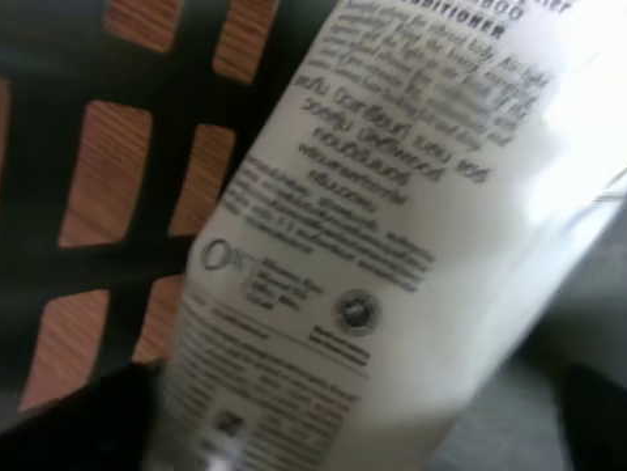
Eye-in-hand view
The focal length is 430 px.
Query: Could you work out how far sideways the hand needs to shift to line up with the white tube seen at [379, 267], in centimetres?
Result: right 0.5 cm
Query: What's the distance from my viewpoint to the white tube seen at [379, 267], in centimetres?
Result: approx. 6.9 cm
